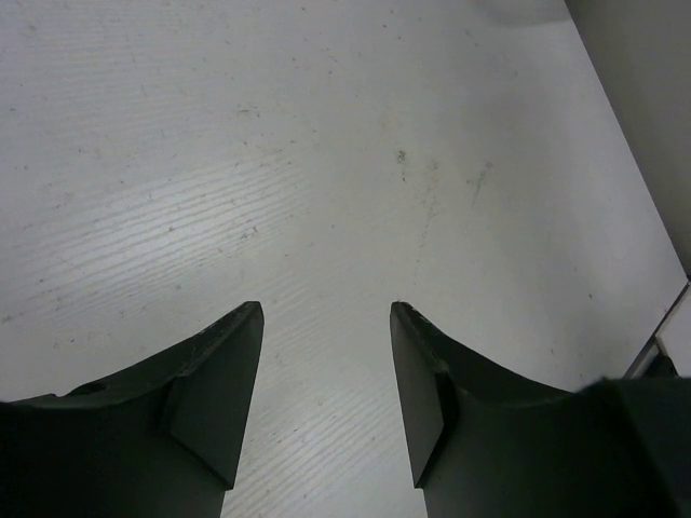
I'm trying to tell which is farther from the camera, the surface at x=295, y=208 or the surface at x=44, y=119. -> The surface at x=295, y=208 is farther.
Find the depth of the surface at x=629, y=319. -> Its depth is about 430 millimetres.
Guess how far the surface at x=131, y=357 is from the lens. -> Its depth is about 187 millimetres.
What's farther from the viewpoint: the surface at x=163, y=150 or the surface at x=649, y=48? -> Farther: the surface at x=649, y=48
